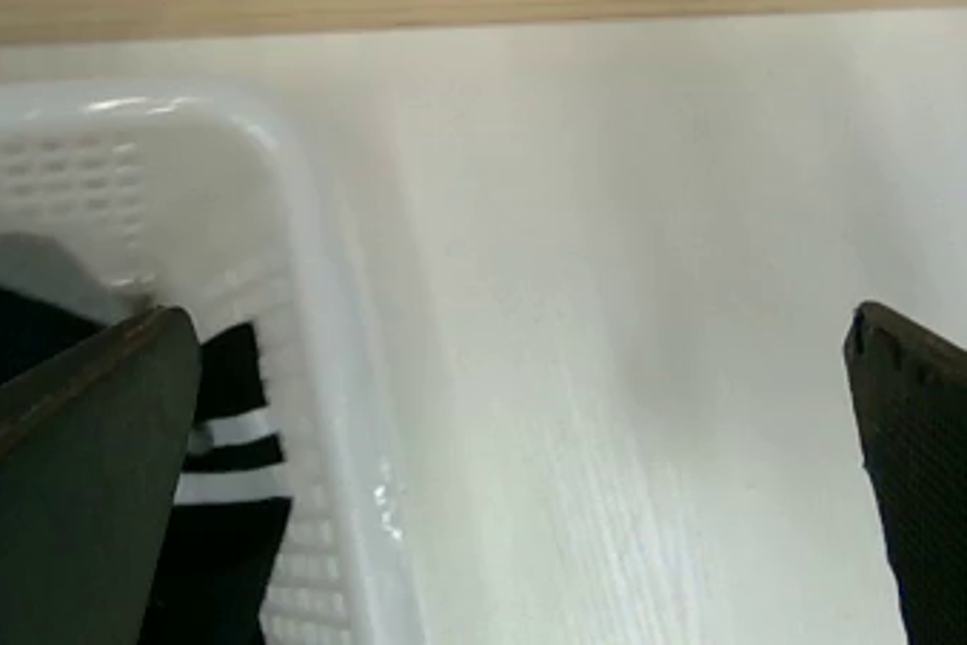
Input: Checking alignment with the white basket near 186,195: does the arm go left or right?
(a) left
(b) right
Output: (a)
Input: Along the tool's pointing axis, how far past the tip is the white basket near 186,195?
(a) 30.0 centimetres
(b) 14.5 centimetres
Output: (b)
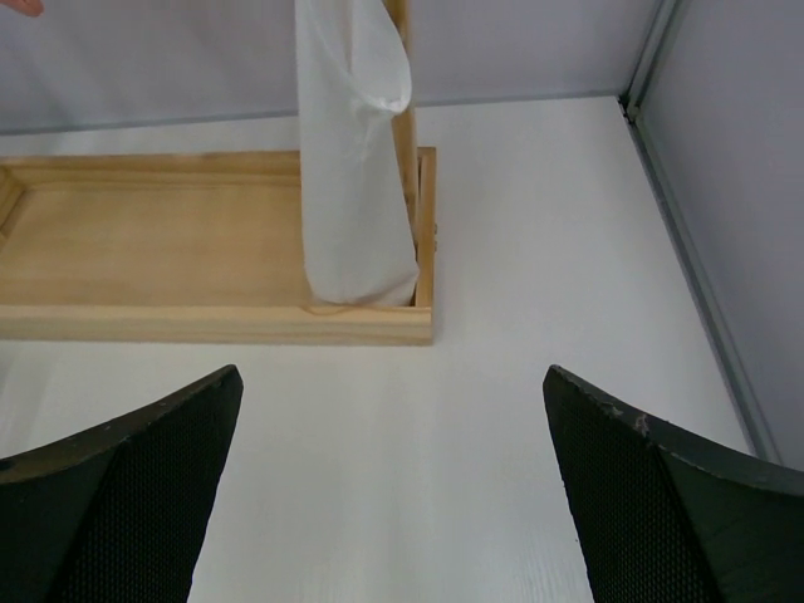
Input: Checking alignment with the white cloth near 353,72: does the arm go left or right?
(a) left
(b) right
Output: (a)
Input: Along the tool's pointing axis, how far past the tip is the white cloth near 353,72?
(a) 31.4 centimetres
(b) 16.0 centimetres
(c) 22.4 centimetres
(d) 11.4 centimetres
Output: (b)
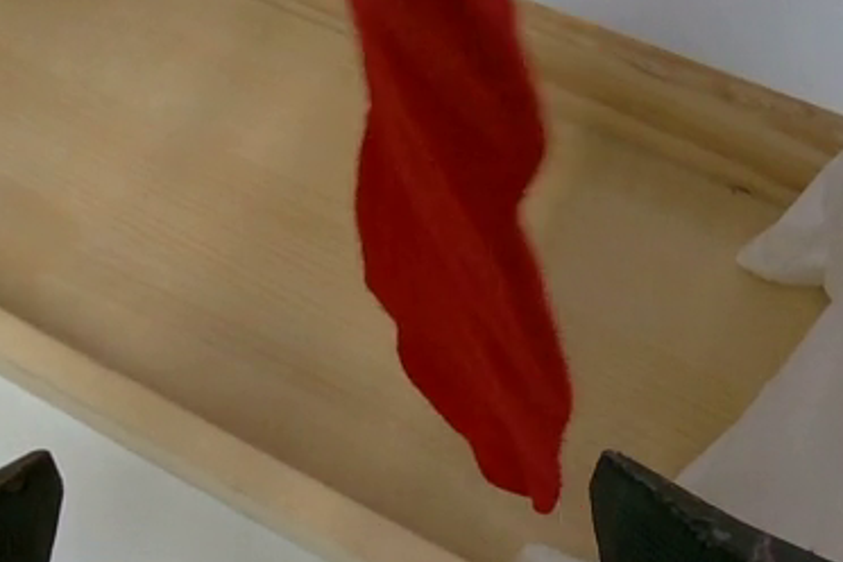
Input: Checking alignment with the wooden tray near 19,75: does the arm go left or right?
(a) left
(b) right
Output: (a)
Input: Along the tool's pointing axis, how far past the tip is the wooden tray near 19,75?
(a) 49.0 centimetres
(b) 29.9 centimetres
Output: (b)
